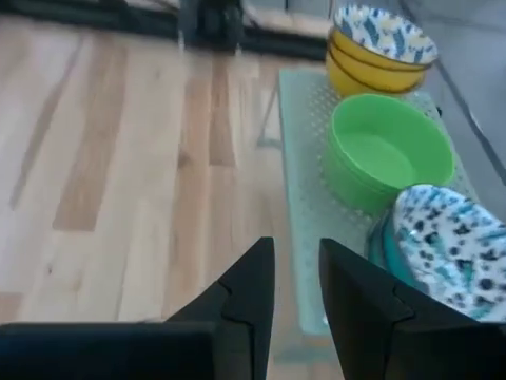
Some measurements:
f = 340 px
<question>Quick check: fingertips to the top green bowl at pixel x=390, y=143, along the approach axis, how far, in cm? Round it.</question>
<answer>Approximately 27 cm.</answer>
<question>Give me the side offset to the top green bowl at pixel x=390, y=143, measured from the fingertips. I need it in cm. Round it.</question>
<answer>Right 13 cm.</answer>
